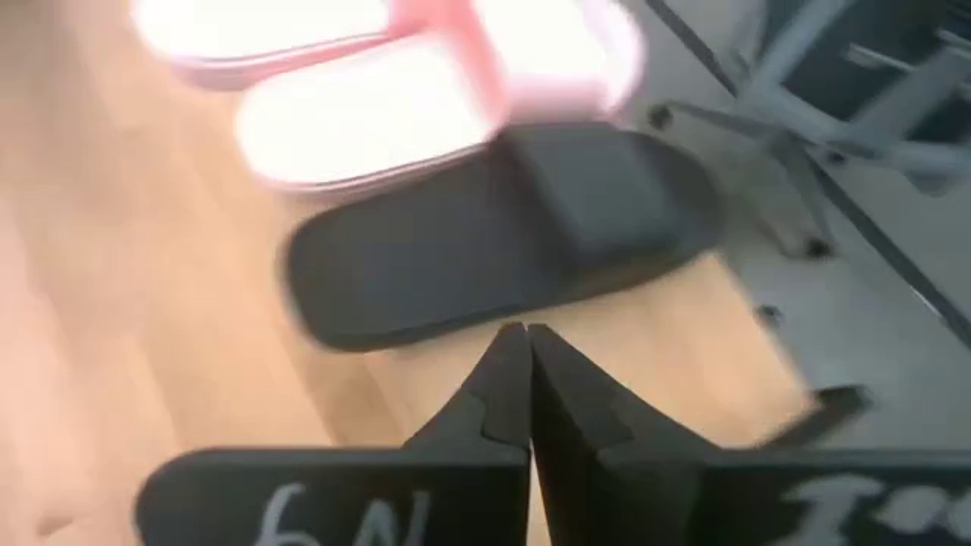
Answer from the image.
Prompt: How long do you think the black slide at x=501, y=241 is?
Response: about 22.9 cm

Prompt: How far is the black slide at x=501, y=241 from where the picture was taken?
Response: about 25.1 cm

